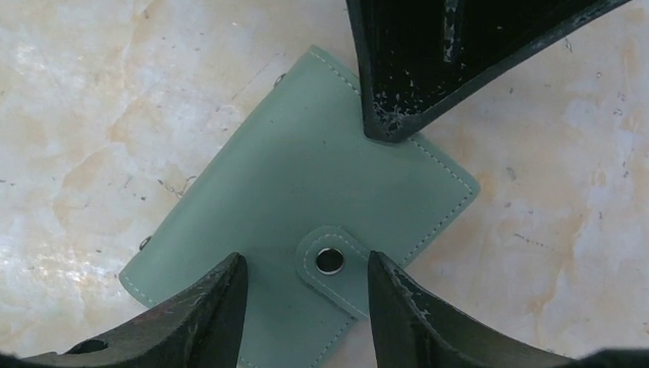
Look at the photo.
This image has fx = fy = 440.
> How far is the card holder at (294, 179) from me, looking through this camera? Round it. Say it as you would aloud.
Fourteen centimetres.
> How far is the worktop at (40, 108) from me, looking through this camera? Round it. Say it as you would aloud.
Fifteen centimetres.
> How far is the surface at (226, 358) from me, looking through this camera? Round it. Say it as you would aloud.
Eleven centimetres.
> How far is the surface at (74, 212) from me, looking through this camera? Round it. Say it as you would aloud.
Sixteen centimetres.
